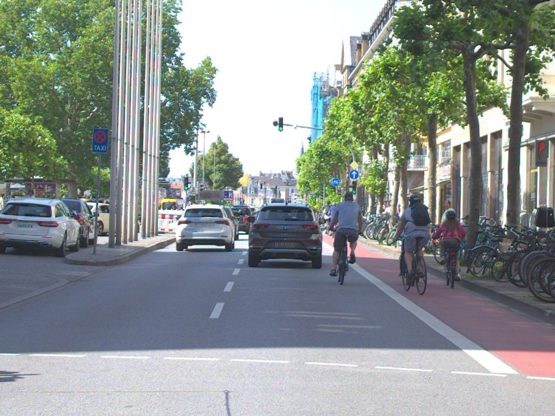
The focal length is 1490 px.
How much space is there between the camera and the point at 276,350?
15.5 metres

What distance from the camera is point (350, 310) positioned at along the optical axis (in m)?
21.5

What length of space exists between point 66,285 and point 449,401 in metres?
16.3

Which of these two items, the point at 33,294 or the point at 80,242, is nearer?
the point at 33,294

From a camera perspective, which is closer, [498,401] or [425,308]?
[498,401]

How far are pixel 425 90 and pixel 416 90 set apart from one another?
11.4 inches

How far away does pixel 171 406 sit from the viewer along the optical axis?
36.6 ft

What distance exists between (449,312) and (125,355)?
7936mm

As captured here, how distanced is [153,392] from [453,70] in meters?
30.0

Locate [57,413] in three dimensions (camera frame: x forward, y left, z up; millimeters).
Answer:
(10767, 1589, -1474)

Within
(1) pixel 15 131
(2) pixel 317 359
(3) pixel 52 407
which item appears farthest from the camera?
(1) pixel 15 131

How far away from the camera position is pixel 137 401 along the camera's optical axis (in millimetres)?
11482

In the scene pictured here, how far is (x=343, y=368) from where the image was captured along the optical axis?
547 inches

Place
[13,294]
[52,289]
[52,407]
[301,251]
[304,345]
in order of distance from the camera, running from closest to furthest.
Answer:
1. [52,407]
2. [304,345]
3. [13,294]
4. [52,289]
5. [301,251]

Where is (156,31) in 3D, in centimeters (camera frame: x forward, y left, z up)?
(5172, 420, 609)

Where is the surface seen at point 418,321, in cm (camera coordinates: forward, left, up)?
(1996, -188, -150)

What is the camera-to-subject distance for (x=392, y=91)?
4778cm

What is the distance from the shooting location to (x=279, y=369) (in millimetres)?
13642

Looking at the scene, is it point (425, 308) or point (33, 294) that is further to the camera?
point (33, 294)

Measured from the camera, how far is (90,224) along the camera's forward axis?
4091 cm

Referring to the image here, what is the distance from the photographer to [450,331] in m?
18.4

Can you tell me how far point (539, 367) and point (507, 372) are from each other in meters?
0.72

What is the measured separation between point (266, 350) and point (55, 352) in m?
2.18
